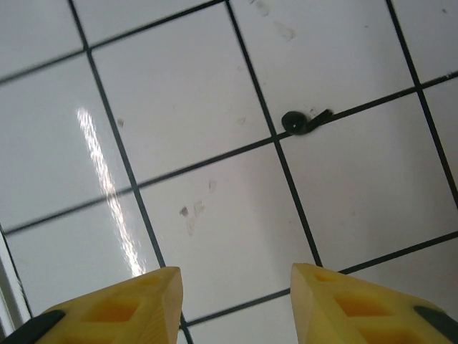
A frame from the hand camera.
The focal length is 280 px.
Question: Need the left-right offset of the black earbud at <300, 122> wrt the fingertips.
Answer: right: 4.5 cm

Question: What advance is still needed to bring the fingertips level with the black earbud at <300, 122>?
Answer: 11.3 cm

Question: Report the black earbud at <300, 122>'s offset above or below the gripper's aim line in the gripper frame.
Answer: up: 2.1 cm

